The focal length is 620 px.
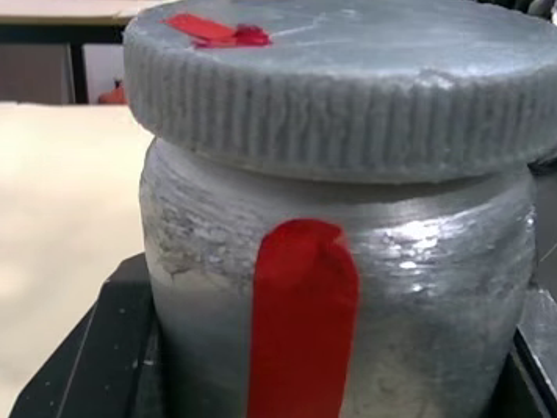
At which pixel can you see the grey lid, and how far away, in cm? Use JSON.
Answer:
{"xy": [355, 75], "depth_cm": 5.4}

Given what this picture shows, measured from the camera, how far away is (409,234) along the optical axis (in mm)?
58

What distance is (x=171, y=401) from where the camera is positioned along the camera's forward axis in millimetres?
74

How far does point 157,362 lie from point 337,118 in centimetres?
3.5

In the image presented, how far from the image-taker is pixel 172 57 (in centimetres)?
5.8

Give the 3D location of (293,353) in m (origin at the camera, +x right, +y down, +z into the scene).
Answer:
(0.001, 0.014, 0.060)

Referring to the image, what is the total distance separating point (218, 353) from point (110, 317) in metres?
0.015

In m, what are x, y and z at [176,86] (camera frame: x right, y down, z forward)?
(-0.010, -0.011, 0.058)

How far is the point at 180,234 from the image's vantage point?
6.3 cm

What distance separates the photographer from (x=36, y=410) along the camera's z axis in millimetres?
61

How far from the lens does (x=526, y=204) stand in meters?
0.066

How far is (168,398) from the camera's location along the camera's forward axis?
0.074 metres

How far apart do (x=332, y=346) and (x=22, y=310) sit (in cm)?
33.5

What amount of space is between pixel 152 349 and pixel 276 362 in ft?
0.050

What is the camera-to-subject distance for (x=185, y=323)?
66 mm
